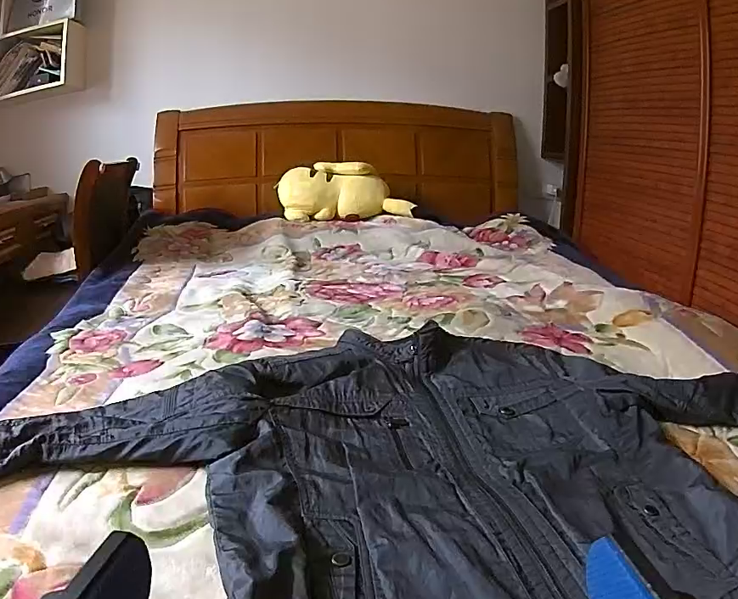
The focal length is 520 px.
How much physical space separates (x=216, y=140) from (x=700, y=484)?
1.915 meters

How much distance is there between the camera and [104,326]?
0.959 metres

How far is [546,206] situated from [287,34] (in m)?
1.316

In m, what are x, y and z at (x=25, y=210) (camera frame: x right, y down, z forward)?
(-1.221, -0.374, 1.589)

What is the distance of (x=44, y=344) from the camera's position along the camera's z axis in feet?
2.752

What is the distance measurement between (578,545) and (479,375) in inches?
14.01

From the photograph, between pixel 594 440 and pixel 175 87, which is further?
pixel 175 87

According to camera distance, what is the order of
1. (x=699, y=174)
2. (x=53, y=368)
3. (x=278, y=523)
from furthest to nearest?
(x=699, y=174) → (x=53, y=368) → (x=278, y=523)

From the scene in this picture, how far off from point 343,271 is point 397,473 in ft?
3.049

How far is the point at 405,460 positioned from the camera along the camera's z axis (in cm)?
52.3

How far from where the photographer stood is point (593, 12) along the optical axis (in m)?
1.555

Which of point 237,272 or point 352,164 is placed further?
point 352,164

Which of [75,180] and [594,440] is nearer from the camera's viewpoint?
[594,440]

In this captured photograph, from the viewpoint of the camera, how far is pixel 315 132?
6.414 feet

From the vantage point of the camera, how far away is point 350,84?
2.006m

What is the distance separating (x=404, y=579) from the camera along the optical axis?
1.109ft

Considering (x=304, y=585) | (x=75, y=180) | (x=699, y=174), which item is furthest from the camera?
(x=75, y=180)

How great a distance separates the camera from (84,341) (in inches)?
34.58

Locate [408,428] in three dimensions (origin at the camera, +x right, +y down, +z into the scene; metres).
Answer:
(0.045, 0.144, 0.578)

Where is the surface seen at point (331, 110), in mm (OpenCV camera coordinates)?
(-142, -745, 1963)

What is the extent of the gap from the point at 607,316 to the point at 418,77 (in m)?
1.454

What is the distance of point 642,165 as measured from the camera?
4.539ft

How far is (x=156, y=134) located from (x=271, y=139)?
458 mm
